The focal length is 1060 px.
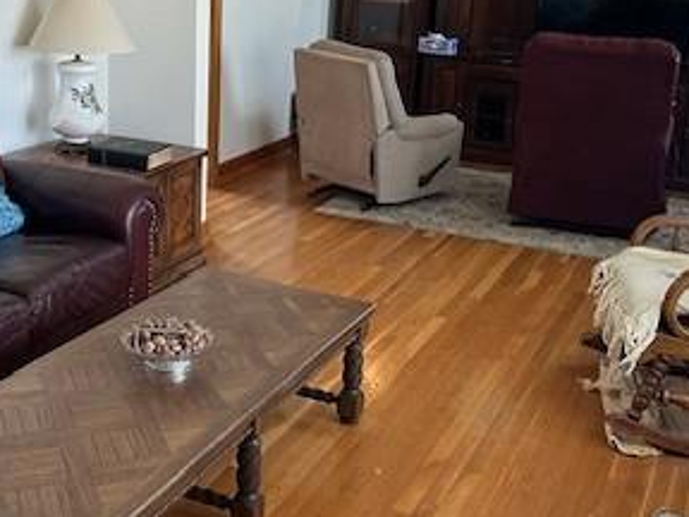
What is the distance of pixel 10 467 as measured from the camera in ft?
7.82

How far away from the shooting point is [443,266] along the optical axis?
203 inches

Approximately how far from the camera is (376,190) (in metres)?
5.88

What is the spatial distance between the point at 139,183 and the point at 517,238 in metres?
2.39

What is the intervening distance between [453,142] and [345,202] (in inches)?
28.3

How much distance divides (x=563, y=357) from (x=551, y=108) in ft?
5.58

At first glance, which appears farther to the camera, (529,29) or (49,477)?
(529,29)

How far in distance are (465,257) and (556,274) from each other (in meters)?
0.45

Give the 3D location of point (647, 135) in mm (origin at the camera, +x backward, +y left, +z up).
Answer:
(-5355, -1499, 617)

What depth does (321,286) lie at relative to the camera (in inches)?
189

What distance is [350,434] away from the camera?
3526 millimetres

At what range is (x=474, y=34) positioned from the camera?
23.9 feet

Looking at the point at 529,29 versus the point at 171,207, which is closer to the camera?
the point at 171,207

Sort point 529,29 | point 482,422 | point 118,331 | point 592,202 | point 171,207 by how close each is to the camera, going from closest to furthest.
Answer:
1. point 118,331
2. point 482,422
3. point 171,207
4. point 592,202
5. point 529,29

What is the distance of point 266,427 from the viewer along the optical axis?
3.54 m

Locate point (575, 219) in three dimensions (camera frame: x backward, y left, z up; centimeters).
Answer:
(-571, -122, 21)

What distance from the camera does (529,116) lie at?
18.2ft

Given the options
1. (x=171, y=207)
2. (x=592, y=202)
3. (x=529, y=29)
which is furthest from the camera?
(x=529, y=29)

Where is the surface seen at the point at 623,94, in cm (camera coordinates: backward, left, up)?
(-531, -138, 81)

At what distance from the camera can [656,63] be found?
5.19 metres

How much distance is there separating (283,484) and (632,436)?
3.92ft

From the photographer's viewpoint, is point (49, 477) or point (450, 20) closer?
point (49, 477)

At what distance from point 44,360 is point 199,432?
0.58 m
